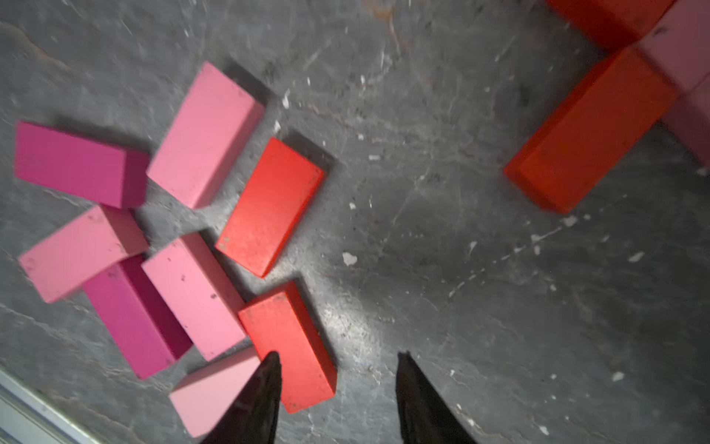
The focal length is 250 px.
Needed: the hand-frame displacement taking the fingertips to the pink side block located at (82, 167). (Unit: cm) Leave out the unit. Use signs: + is right and up and forward.
(-13, 5, 6)
Is the closest approach of the TCP's axis to the small red painted rectangular block located at (284, 181) within 4 cm? (Y/N)
N
Say the move that gets the fingers lined up with the light pink rectangular block located at (218, 117). (Unit: cm) Leave out the unit. Use signs: + is right and up.
(-6, 8)
Estimate the distance from the camera to the small red painted rectangular block located at (284, 181). (Unit: cm) Leave out the unit.
12
